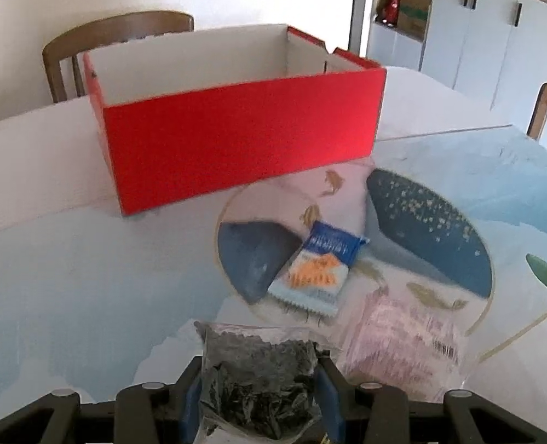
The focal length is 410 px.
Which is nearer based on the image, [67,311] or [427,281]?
[67,311]

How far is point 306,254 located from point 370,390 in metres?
0.209

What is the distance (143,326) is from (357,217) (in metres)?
0.209

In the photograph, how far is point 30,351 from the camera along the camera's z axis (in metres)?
0.236

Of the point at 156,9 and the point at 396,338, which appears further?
the point at 156,9

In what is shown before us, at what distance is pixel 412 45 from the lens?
2608 millimetres

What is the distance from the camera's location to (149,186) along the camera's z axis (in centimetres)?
34.5

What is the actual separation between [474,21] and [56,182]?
2.496 m

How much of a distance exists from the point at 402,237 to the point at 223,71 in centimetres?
33.1

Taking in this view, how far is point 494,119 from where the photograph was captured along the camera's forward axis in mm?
605

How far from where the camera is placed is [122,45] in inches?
17.32

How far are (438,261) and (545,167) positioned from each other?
321mm

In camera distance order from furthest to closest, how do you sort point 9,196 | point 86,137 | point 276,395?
point 86,137 → point 9,196 → point 276,395

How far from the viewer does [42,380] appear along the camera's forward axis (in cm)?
22.0

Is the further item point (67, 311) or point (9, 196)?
point (9, 196)

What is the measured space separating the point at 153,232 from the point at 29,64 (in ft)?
3.358

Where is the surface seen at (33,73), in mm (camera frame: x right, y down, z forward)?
(-707, -466, 1017)

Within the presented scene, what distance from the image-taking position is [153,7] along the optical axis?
3.521ft

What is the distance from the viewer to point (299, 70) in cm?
53.4

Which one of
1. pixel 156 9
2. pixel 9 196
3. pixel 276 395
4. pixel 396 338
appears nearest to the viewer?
pixel 276 395

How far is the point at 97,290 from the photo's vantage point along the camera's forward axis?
0.284 metres

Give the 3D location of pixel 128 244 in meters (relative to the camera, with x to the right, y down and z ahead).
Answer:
(-0.120, 0.017, 0.325)

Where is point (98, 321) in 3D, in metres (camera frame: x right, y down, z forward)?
(-0.123, 0.068, 0.262)
